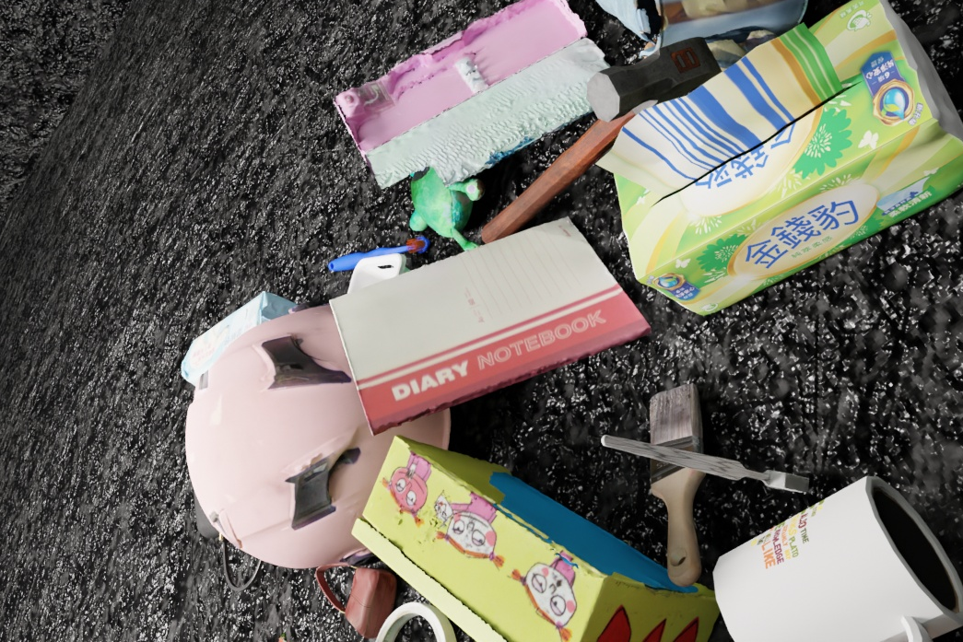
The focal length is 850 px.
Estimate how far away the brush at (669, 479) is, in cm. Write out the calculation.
Edges: (677, 387), (677, 585)
True span across the view ≈ 12.0 cm
Apparent span = 585 - 387 = 198 px
Depth = focal length * true span / apparent span = 850 * 12.0 / 198 = 51.5 cm
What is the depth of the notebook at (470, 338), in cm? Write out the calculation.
Edges: (350, 373), (613, 276)
True span across the view ≈ 21.1 cm
Apparent span = sqrt((613 - 350)^2 + (373 - 276)^2) = 280 px
Depth = focal length * true span / apparent span = 850 * 21.1 / 280 = 64.1 cm
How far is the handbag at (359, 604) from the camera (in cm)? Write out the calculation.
Edges: (316, 580), (396, 580)
True span across the view ≈ 7.0 cm
Apparent span = 396 - 316 = 80 px
Depth = focal length * true span / apparent span = 850 * 7.0 / 80 = 74.4 cm
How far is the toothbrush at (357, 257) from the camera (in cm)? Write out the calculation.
Edges: (327, 267), (429, 242)
True span across the view ≈ 11.3 cm
Apparent span = sqrt((429 - 327)^2 + (267 - 242)^2) = 105 px
Depth = focal length * true span / apparent span = 850 * 11.3 / 105 = 91.5 cm
